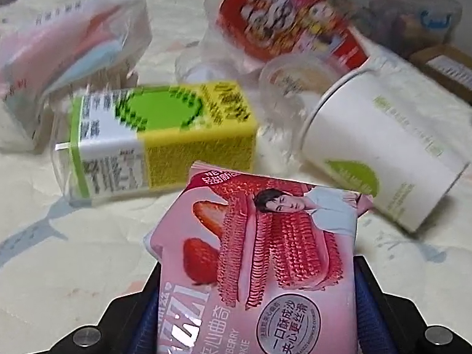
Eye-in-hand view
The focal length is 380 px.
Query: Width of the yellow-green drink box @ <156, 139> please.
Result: 6.5 cm, roughly.
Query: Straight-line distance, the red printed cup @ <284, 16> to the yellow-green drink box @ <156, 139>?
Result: It's about 13.3 cm.
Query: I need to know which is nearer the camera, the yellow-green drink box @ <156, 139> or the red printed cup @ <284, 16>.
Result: The yellow-green drink box is closest.
